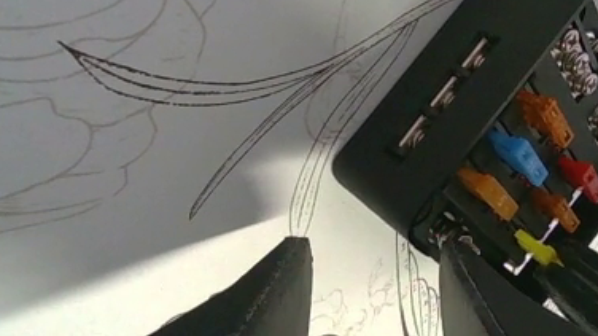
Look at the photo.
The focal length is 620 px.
Query: which closer to fingertip, the yellow fuse at x=477, y=182 or the small orange fuse at x=551, y=204
Result: the yellow fuse
